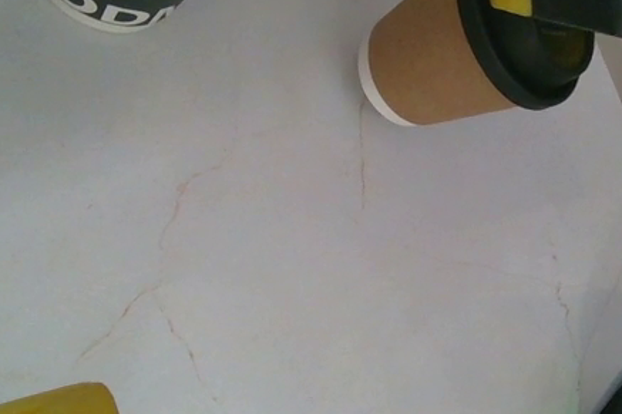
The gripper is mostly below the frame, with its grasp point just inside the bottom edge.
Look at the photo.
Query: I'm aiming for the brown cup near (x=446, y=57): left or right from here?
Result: Right
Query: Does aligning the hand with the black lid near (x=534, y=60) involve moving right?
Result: Yes
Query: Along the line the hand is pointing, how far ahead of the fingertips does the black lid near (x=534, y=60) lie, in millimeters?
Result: 174 mm
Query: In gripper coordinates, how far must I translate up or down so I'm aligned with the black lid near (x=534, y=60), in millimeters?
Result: Up by 23 mm
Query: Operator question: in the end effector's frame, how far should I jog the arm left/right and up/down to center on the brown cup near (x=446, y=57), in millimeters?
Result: Right by 23 mm, then up by 21 mm
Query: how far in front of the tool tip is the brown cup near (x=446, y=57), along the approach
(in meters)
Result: 0.188 m
